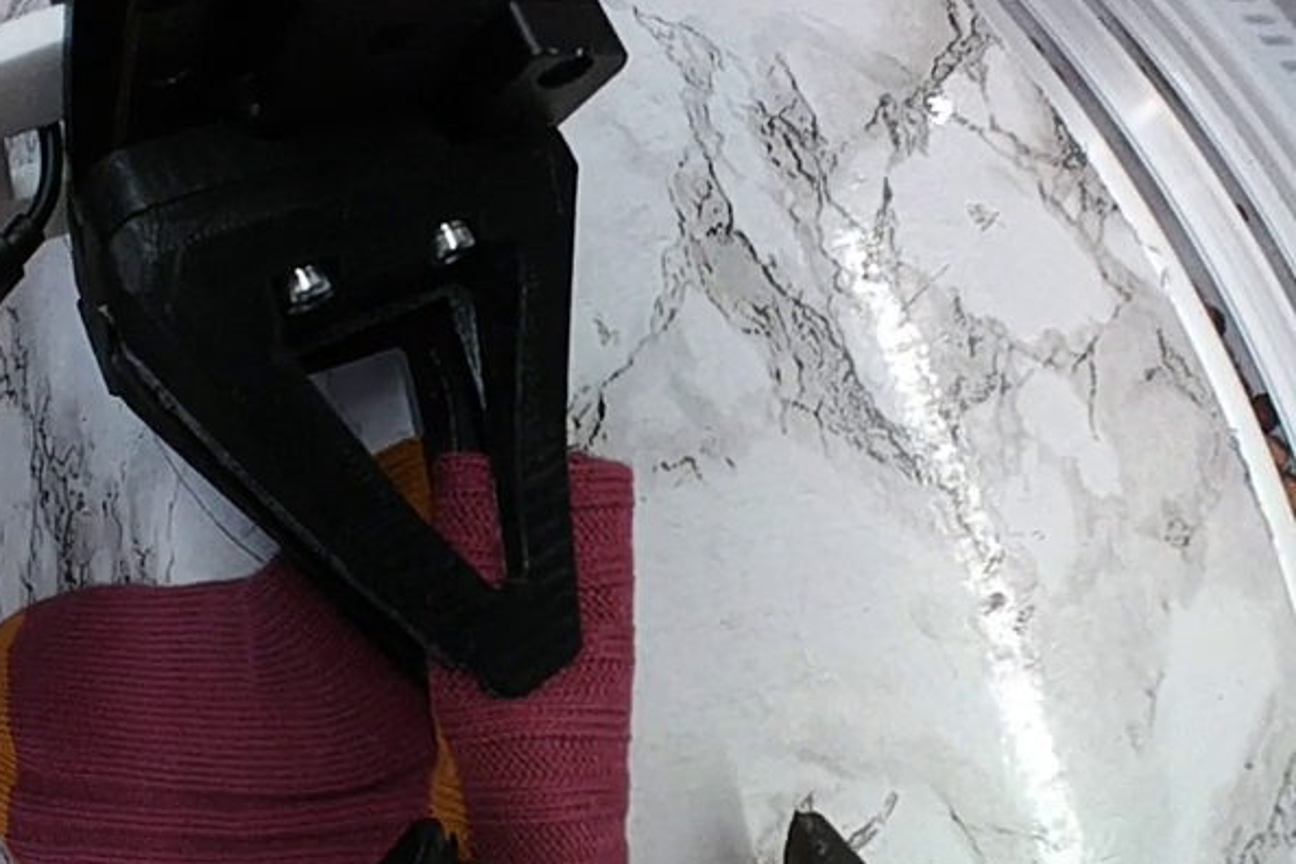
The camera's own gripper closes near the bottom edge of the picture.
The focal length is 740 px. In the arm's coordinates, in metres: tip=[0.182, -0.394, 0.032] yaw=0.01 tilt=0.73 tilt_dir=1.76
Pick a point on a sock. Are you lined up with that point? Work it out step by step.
Sock: pixel (208, 745)
Spot straight below the gripper: (629, 839)
Gap right in the image ≈ -0.086 m
Gap up in the image ≈ 0.009 m
Image right, in the arm's axes = (cos(yaw), sin(yaw)) = (cos(0.01), sin(0.01)) = (1.000, 0.010)
Image up, in the arm's axes = (-sin(yaw), cos(yaw)) = (-0.010, 1.000)
Move = gap right × image right + gap up × image up = -0.086 × (1.000, 0.010) + 0.009 × (-0.010, 1.000) = (-0.086, 0.008) m
Goal = tip + move = (0.182, -0.394) + (-0.086, 0.008) = (0.096, -0.386) m
Length of the move = √((-0.086)² + 0.008²) = 0.086 m
Lined up (within 0.02 m)? 0.086 ≥ 0.02, so no
